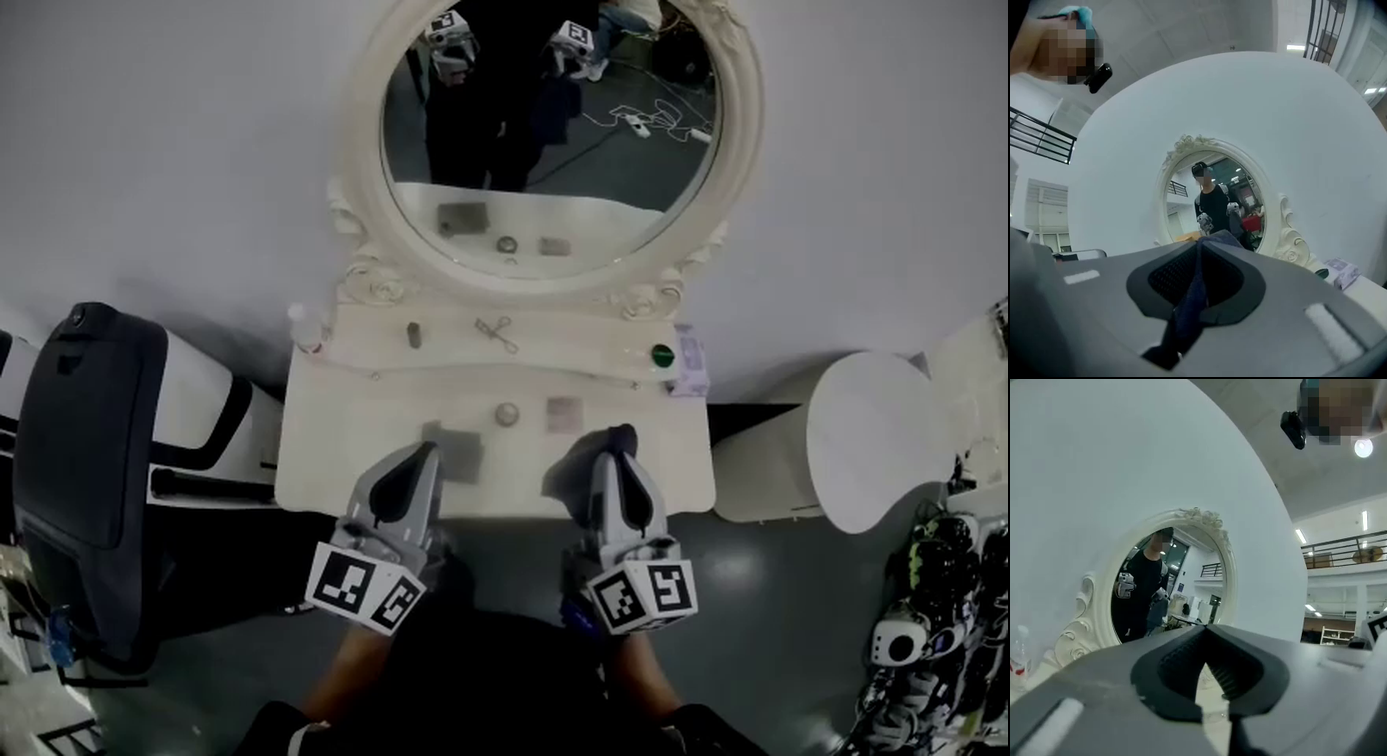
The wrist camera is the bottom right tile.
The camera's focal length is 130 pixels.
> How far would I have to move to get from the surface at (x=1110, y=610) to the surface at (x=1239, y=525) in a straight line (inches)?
28.4 inches
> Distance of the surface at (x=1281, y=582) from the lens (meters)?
0.966 meters
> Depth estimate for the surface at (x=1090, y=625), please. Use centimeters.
29.8 centimeters
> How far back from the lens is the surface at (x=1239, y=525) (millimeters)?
705 millimeters
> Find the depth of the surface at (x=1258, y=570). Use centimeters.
76.3 centimeters
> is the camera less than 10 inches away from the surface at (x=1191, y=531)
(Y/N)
N
